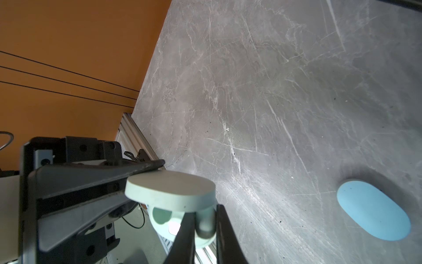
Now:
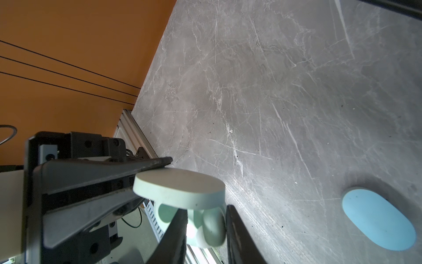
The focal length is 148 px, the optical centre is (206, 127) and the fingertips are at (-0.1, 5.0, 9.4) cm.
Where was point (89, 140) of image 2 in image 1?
[84, 144]
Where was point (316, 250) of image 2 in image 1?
[314, 243]
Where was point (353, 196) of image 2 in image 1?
[347, 188]
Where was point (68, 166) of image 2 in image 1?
[61, 171]
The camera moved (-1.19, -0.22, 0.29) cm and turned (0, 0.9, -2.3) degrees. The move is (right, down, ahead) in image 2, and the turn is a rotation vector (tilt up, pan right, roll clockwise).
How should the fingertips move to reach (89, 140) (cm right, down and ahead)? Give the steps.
In image 1: (84, 144)
Lens distortion: small
Corrected for the turn = (84, 144) rotated by (0, -0.9, 2.3) degrees = (79, 139)
Parallax in x = 79 - 89 = -10 px
Pixels from centre = 79 - 206 = -127 px
Depth = (focal length * move right - pixels from centre * move ahead) / parallax = (148 * (-1.19) - (-127) * 0.29) / (-10) = (-176.12 - (-36.83)) / (-10) = -139.29 / (-10) = 13.9 cm
Right of the camera = (x - centre x) * depth / focal length = (89 - 206) * 13.9 / 148 = -11.0 cm
Down from the camera = (y - centre y) * depth / focal length = (140 - 127) * 13.9 / 148 = 1.2 cm
Offset = (right, down, depth) - fingertips = (-11.0, 1.2, 13.9) - (-0.1, 5.0, 9.4) = (-10.9, -3.8, 4.5) cm
Between the fingers? no
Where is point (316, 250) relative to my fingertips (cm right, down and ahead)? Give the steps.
In image 1: (314, 243)
Lens distortion: small
Corrected for the turn = (314, 243) rotated by (0, -0.9, 2.3) degrees = (306, 246)
Parallax in x = 306 - 316 = -10 px
Pixels from centre = 306 - 206 = 100 px
Depth = (focal length * move right - pixels from centre * move ahead) / parallax = (148 * (-1.19) - 100 * 0.29) / (-10) = (-176.12 - 29) / (-10) = -205.12 / (-10) = 20.5 cm
Right of the camera ≈ 15.3 cm
Down from the camera ≈ 15.9 cm
Offset = (right, down, depth) - fingertips = (15.3, 15.9, 20.5) - (-0.1, 5.0, 9.4) = (15.4, 10.9, 11.1) cm
Between the fingers? no
